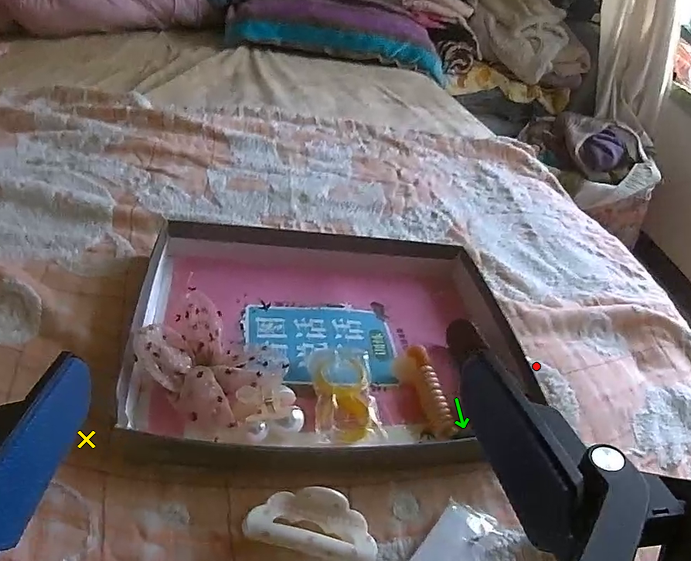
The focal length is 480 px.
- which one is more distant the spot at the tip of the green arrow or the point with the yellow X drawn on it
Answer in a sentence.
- The spot at the tip of the green arrow is deeper.
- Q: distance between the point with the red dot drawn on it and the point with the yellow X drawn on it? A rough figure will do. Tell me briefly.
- About 15 in, straight-line.
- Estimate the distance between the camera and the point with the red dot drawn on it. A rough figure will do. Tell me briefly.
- It's about 16 in away.
